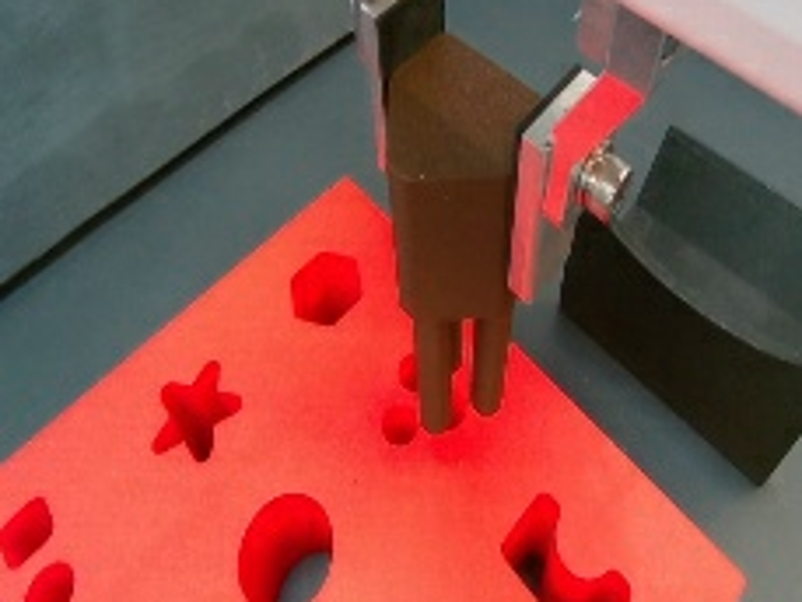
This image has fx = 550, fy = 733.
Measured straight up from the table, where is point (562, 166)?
0.168 meters.

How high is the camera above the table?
0.247 meters.

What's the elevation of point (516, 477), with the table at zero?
0.050 meters.

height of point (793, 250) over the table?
0.025 meters.

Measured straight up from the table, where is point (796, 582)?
0.000 meters.

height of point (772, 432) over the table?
0.030 meters.

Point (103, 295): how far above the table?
0.000 meters.

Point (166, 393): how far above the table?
0.047 meters.

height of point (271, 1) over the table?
0.038 meters.

